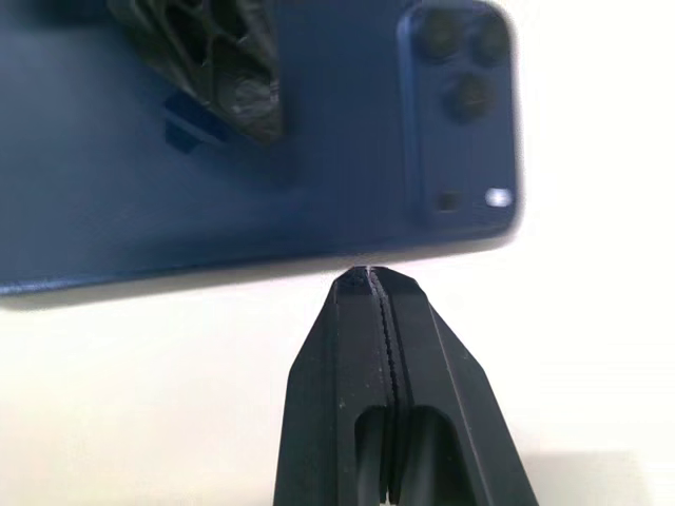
<question>how far apart point (244, 275) and point (177, 300)
Use m. Just the number.</question>
<answer>0.019</answer>
<question>From where the camera stands, is point (170, 280) or point (346, 309) closer?</question>
<answer>point (346, 309)</answer>
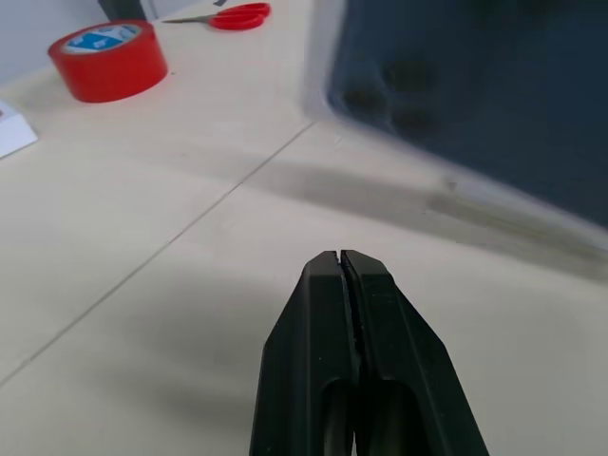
<question>how far apart point (215, 17) and point (300, 167)
Use m. Just the number.</question>
<answer>0.369</answer>
<question>From where the camera stands, is point (495, 256) or point (215, 17) closer?</question>
<answer>point (495, 256)</answer>
